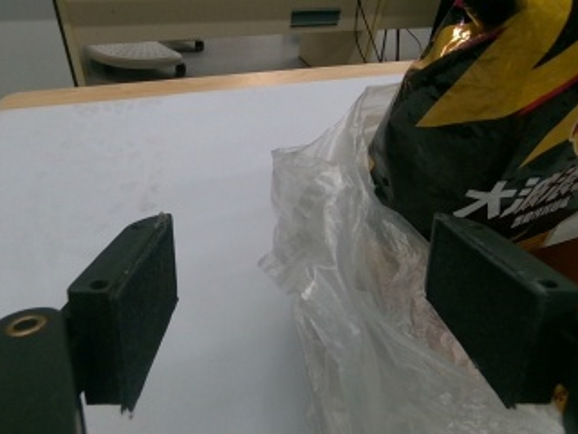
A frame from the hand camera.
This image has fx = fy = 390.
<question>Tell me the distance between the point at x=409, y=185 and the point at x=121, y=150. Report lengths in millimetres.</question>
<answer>Around 266 millimetres.</answer>
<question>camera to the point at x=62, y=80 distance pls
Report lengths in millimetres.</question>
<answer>Somewhere near 1233 millimetres.</answer>
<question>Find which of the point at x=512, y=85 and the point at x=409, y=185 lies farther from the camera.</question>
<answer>The more distant is the point at x=409, y=185.</answer>
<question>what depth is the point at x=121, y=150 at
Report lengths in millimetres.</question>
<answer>338 millimetres or so.</answer>
